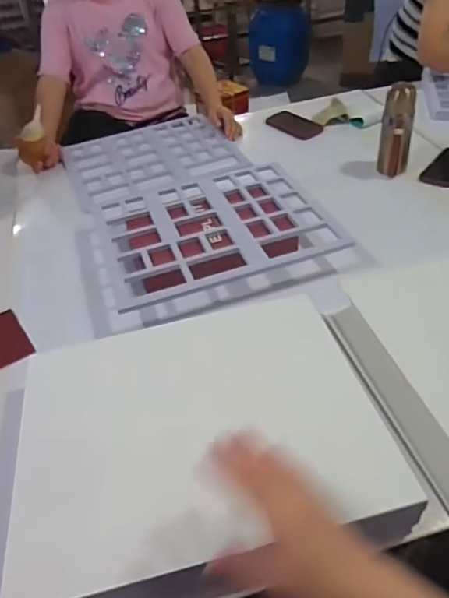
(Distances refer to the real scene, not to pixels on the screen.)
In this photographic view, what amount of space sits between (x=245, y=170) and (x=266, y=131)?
1.027ft

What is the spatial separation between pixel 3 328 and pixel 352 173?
2.771ft

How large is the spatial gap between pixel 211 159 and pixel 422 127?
0.594 meters

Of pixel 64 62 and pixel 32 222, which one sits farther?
pixel 64 62

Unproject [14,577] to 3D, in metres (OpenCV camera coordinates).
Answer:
(-0.201, 0.267, 0.457)

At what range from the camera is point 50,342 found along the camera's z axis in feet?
2.690

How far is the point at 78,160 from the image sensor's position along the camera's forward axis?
132.5cm

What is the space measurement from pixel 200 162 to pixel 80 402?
80.7 centimetres

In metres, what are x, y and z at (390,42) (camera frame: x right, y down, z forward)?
(0.589, -0.909, 1.691)

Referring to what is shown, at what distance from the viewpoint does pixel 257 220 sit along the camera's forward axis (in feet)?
3.035

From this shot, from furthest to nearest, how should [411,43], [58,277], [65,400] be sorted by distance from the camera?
[411,43]
[58,277]
[65,400]

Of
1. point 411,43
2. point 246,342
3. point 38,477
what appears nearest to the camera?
point 38,477

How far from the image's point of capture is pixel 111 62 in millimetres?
1461

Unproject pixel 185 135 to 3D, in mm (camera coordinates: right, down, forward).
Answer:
(-113, -471, 1370)

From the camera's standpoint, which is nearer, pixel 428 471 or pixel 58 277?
pixel 428 471

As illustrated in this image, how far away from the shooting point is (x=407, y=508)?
19.43 inches

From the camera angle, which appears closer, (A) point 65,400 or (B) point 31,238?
(A) point 65,400

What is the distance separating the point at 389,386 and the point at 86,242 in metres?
0.697

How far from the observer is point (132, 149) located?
1.340 meters

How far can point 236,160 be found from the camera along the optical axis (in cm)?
125.9

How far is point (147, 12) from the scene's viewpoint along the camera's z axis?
148.1 cm

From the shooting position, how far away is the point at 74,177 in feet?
4.103

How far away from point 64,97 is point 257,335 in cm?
109.7
